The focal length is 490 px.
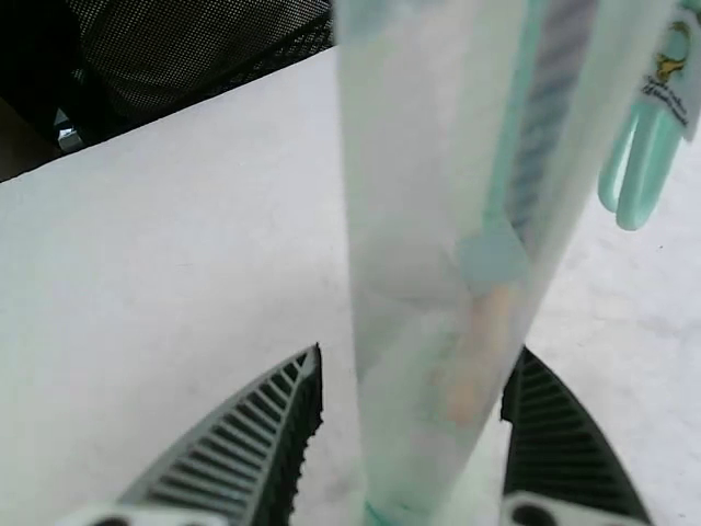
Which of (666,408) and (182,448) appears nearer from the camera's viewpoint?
(182,448)

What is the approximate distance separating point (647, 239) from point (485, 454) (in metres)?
0.15

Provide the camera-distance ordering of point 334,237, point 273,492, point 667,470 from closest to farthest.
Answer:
point 273,492
point 667,470
point 334,237

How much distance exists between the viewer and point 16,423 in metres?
0.26

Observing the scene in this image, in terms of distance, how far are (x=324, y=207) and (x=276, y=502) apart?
0.23 meters

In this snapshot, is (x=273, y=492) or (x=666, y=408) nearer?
(x=273, y=492)

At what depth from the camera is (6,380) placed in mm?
282

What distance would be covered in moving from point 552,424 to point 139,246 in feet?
0.95

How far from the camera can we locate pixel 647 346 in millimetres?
236

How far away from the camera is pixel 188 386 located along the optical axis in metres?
0.25

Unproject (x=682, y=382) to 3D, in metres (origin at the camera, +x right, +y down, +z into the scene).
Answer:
(0.148, 0.055, 0.222)

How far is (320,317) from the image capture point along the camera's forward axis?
25.8 centimetres

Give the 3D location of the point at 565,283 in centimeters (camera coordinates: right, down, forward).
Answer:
(11.4, 1.2, 26.6)

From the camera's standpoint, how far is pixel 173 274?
0.987 feet

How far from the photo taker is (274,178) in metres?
0.33

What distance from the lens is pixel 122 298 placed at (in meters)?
0.30

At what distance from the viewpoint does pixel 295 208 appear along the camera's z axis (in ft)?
1.01

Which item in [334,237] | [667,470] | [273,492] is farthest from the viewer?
[334,237]

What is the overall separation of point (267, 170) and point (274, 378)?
0.24 meters

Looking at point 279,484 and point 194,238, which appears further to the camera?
point 194,238

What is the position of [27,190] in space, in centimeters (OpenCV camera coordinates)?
(-25.7, -5.6, 39.3)

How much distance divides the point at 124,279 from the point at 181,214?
56 millimetres

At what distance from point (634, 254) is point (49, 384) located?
0.33 metres
